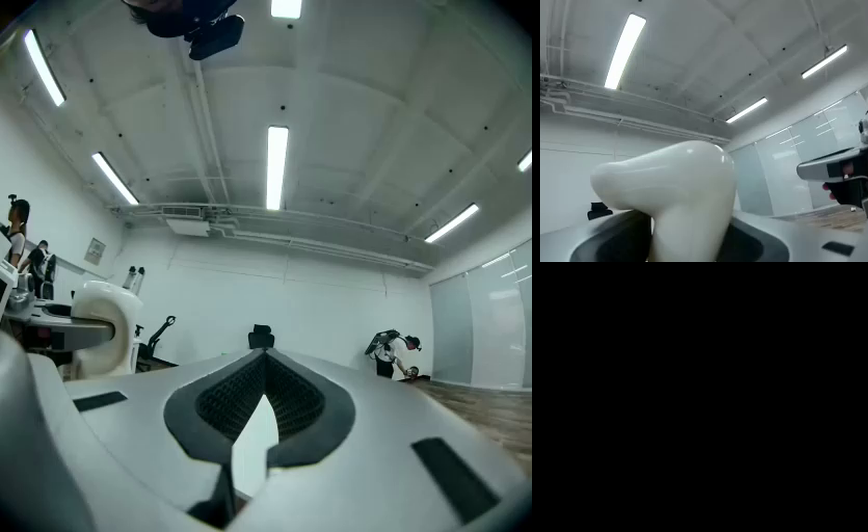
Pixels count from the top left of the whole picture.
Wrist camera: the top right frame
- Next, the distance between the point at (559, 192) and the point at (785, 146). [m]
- 5.37 meters
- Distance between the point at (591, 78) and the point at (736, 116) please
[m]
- 3.58 meters
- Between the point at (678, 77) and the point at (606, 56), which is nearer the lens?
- the point at (606, 56)
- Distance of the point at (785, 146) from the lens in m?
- 3.89 meters
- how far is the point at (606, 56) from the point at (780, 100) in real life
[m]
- 4.68 meters
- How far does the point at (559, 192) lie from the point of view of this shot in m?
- 1.45 meters
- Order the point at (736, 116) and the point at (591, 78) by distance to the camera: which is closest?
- the point at (591, 78)
